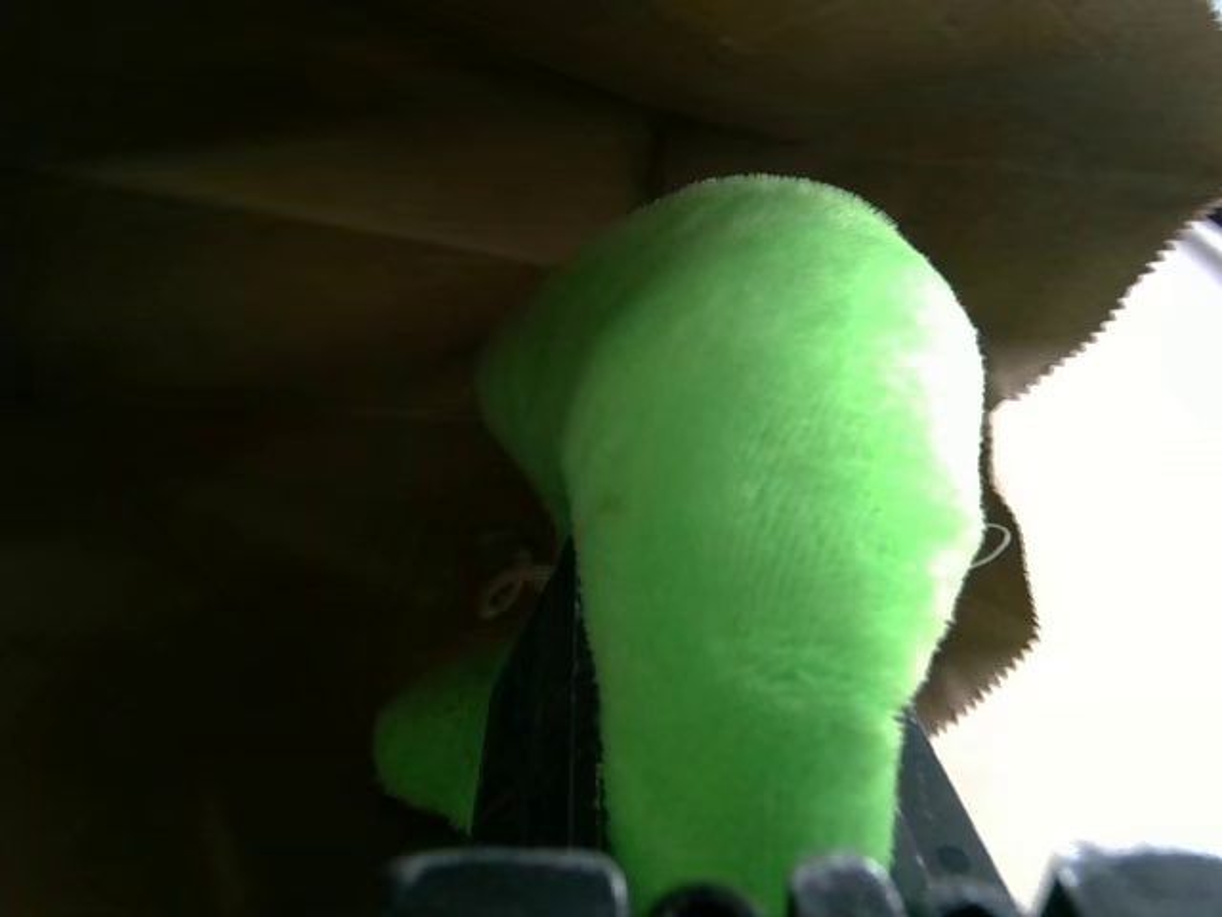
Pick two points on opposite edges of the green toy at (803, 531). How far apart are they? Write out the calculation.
True span ≈ 3.5 cm
Endpoints: (582, 595), (983, 480)
Span in the image = √((983 − 582)² + (595 − 480)²) = 417 px
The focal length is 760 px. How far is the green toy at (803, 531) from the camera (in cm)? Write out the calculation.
Distance from the camera = focal length × true span / span in the image = 760 × 3.5 / 417 = 6.4 cm
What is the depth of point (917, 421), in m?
0.061
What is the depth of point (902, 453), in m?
0.060
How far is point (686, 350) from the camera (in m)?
0.064
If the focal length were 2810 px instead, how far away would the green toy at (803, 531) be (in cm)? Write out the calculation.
Distance from the camera = focal length × true span / span in the image = 2810 × 3.5 / 417 = 23.6 cm
